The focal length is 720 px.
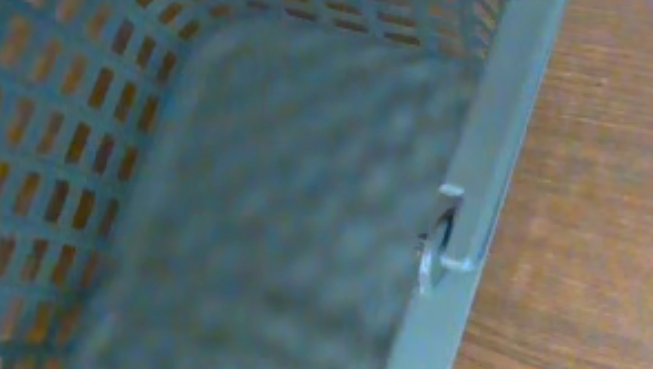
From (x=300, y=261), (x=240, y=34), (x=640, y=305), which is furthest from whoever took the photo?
(x=240, y=34)

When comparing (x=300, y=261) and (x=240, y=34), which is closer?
(x=300, y=261)

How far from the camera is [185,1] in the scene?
0.493 m

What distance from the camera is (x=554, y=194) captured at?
1.492 feet

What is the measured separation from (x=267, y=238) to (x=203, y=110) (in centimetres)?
10.5

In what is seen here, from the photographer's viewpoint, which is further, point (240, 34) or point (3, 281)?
point (240, 34)

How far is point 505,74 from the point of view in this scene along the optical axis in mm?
193

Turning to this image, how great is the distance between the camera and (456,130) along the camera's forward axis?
1.497ft

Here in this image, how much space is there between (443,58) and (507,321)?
174mm

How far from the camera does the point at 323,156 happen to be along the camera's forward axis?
0.481 metres

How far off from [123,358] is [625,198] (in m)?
0.344

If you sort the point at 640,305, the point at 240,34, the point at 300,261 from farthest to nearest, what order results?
the point at 240,34 > the point at 300,261 > the point at 640,305

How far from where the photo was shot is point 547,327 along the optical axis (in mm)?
439

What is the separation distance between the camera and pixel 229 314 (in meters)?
0.478

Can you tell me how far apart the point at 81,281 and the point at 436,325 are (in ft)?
1.188

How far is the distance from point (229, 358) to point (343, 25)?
22.9 centimetres

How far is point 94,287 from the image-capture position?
19.91 inches

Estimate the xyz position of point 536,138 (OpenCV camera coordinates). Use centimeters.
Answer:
(13.9, -3.0, 46.6)

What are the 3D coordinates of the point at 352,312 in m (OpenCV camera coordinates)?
(0.017, 0.080, 0.452)

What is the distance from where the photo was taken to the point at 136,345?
19.44 inches

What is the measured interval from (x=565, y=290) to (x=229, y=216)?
224 mm

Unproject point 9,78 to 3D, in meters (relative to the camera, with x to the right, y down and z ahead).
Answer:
(-0.164, -0.055, 0.397)

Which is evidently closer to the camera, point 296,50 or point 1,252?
point 1,252
